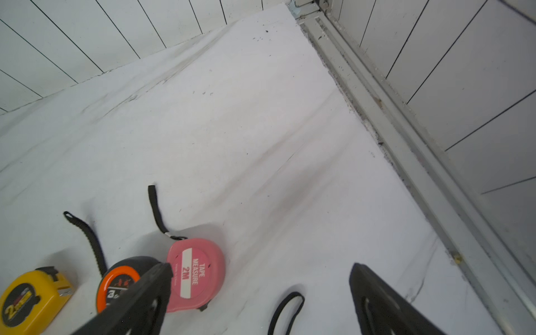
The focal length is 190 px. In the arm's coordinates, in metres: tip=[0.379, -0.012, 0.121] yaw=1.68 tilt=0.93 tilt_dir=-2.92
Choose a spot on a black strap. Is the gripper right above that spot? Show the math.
Black strap: pixel (293, 294)
Spot straight below the gripper: (276, 270)
Gap right in the picture ~ 0.015 m
Gap up in the picture ~ -0.019 m
Picture right, in the arm's axes = (cos(yaw), sin(yaw)) = (cos(1.68), sin(1.68)) = (-0.109, 0.994)
Picture up, in the arm's axes = (-sin(yaw), cos(yaw)) = (-0.994, -0.109)
Move = gap right * picture right + gap up * picture up = 0.015 * (-0.109, 0.994) + (-0.019) * (-0.994, -0.109) = (0.017, 0.017) m
Goal = tip + move = (0.379, -0.012) + (0.017, 0.017) = (0.396, 0.005) m
Length of the move = sqrt(0.017**2 + 0.017**2) = 0.024 m
Lined up (within 0.02 m)? 0.024 >= 0.02, so no
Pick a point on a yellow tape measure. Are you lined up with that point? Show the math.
Yellow tape measure: pixel (43, 299)
Spot straight below the gripper: (276, 270)
Gap right in the picture ~ -0.234 m
Gap up in the picture ~ -0.028 m
Picture right, in the arm's axes = (cos(yaw), sin(yaw)) = (cos(1.68), sin(1.68)) = (-0.109, 0.994)
Picture up, in the arm's axes = (-sin(yaw), cos(yaw)) = (-0.994, -0.109)
Move = gap right * picture right + gap up * picture up = -0.234 * (-0.109, 0.994) + (-0.028) * (-0.994, -0.109) = (0.053, -0.230) m
Goal = tip + move = (0.379, -0.012) + (0.053, -0.230) = (0.432, -0.242) m
Length of the move = sqrt(0.053**2 + (-0.230)**2) = 0.236 m
Lined up (within 0.02 m)? 0.236 >= 0.02, so no
